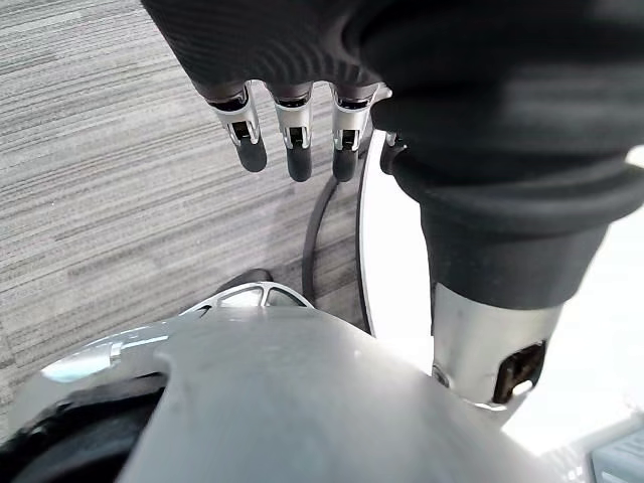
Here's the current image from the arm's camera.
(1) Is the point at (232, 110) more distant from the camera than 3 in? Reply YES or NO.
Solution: YES
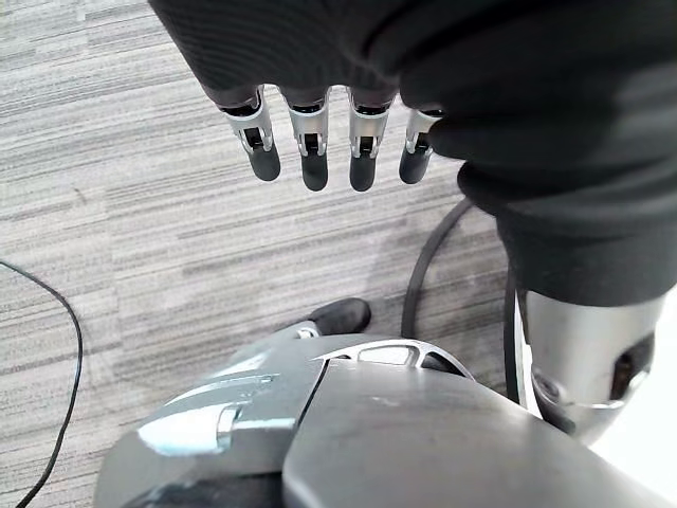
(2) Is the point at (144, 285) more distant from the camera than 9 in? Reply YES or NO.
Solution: YES
